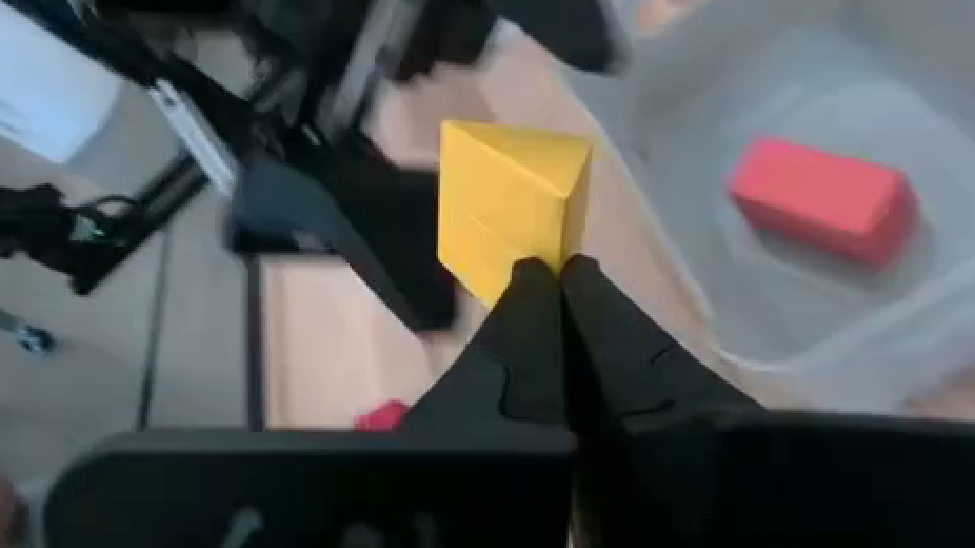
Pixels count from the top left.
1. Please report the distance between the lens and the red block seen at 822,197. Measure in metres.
0.258m.
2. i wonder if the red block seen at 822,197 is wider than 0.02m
yes
